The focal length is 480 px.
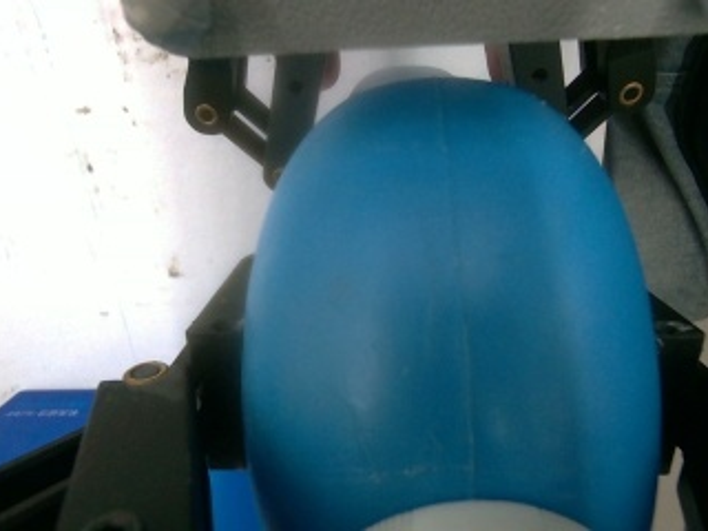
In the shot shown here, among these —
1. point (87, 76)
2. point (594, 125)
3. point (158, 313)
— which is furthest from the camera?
point (158, 313)

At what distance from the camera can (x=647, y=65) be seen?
9.8 cm

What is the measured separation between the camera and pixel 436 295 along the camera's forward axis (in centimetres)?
6.0

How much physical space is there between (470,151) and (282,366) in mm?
40

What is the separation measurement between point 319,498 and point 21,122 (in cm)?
29.8

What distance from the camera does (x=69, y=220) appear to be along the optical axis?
0.956 feet

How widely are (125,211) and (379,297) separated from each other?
26.7cm

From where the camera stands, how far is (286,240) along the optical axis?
71mm

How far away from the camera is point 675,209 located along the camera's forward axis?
354mm

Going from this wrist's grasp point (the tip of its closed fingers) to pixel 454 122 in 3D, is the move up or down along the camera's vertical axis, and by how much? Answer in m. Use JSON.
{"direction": "up", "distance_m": 0.029}

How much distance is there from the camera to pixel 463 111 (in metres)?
0.07

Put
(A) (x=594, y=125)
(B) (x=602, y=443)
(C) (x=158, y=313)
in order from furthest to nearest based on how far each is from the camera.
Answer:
(C) (x=158, y=313)
(A) (x=594, y=125)
(B) (x=602, y=443)

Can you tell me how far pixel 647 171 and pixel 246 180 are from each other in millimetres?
302

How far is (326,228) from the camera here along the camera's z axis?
67 mm

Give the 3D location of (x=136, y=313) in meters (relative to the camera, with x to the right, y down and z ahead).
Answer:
(-0.139, 0.030, 0.312)

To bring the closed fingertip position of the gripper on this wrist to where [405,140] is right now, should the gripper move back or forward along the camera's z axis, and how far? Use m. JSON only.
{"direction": "back", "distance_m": 0.042}

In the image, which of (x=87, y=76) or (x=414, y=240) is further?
(x=87, y=76)

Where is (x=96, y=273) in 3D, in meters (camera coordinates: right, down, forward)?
(-0.159, 0.005, 0.303)

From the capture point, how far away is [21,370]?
33.2 cm

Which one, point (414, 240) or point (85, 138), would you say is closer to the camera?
point (414, 240)

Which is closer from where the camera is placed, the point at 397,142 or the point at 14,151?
the point at 397,142

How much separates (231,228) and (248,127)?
0.589ft

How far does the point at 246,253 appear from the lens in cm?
29.4

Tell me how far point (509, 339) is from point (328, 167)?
0.04m

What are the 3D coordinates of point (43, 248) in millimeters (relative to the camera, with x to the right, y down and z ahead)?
(-189, -10, 299)

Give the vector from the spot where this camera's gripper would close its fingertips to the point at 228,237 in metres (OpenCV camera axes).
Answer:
(-0.089, -0.024, 0.178)

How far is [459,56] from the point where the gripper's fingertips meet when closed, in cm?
18.3
